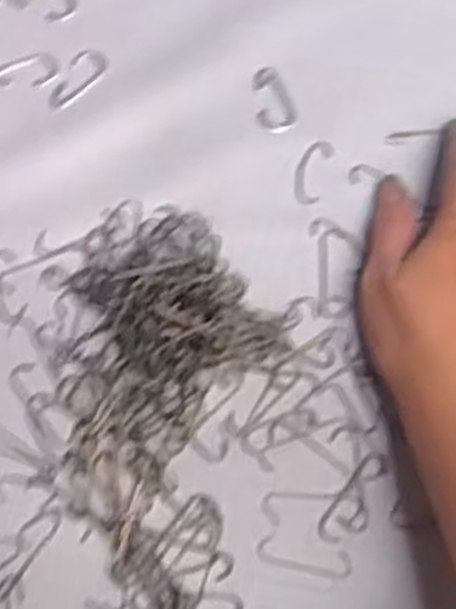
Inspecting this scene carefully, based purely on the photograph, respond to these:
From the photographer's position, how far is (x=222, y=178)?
0.464m

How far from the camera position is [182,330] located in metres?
0.423

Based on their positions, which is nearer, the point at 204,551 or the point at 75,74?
the point at 204,551

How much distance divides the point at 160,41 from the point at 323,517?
0.804ft

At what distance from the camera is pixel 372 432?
441mm

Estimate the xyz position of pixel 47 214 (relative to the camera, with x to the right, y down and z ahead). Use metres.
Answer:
(-0.087, -0.043, 0.445)

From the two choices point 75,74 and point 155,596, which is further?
point 75,74

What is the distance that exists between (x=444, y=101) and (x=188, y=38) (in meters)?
0.138

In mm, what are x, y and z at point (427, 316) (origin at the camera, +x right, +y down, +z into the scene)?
(85, 3, 422)

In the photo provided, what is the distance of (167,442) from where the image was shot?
427 millimetres

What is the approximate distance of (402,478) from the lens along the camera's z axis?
43.5cm

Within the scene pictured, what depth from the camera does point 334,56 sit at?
492 millimetres

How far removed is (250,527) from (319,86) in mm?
220

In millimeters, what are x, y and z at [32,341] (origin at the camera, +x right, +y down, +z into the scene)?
(-90, 17, 431)

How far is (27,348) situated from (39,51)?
15.8 centimetres

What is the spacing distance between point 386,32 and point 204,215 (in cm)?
14.8

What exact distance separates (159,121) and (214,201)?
51mm

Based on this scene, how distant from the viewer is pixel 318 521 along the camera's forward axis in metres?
0.428

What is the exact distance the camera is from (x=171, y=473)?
423 mm

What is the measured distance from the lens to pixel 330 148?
18.80 inches
